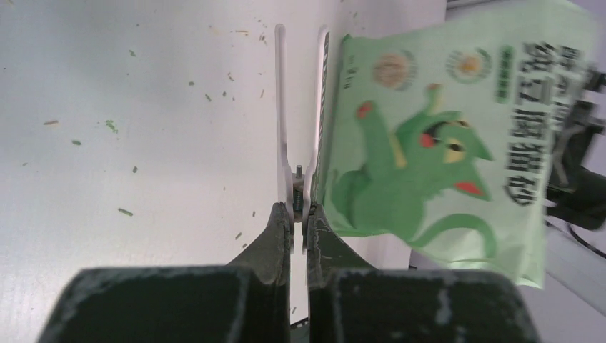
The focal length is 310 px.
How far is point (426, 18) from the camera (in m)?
0.679
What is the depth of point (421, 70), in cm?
31.0
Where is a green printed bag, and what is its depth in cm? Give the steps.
Pixel: (459, 91)
Edge pixels: (338, 97), (552, 144)
Span in the image = √((552 − 338)² + (144 − 97)²) = 219 px
Real span ≈ 21.6 cm
Distance from the camera = focal length × real span ÷ span in the image = 310 × 21.6 ÷ 219 = 30.6 cm
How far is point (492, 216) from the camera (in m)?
0.269
